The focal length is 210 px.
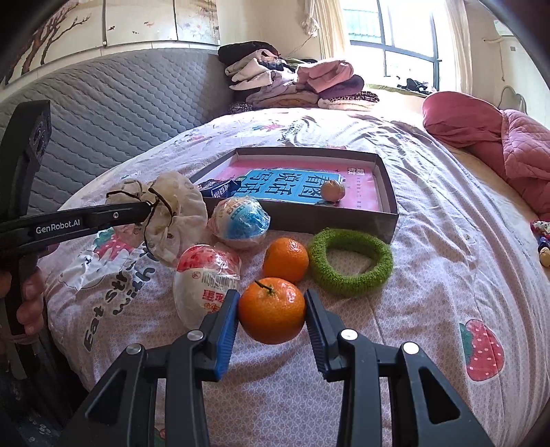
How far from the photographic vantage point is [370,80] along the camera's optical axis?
202.8 cm

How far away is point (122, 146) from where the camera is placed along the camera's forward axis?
63.4cm

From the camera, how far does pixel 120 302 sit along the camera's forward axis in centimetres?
17.4

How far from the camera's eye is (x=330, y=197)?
25.3cm

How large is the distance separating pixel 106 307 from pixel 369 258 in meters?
0.28

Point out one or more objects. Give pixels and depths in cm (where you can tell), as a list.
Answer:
- green fuzzy ring [351,261]
- orange [271,309]: 9.9 cm

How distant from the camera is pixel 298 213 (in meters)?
0.22

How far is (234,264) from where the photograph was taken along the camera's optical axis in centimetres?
16.6

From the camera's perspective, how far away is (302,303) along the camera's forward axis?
10.6 centimetres

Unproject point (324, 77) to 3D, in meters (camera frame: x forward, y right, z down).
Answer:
(0.937, 0.303, -0.960)

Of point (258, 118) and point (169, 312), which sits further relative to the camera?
point (258, 118)

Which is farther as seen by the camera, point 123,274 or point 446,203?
point 446,203

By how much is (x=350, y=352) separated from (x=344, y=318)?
0.286ft

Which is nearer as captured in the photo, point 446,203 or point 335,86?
point 446,203

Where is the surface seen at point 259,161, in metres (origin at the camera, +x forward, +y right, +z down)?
(0.421, -0.029, -0.167)

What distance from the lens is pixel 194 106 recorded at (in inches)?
38.01

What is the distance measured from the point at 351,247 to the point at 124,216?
0.20m

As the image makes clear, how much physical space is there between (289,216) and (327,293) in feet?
0.30
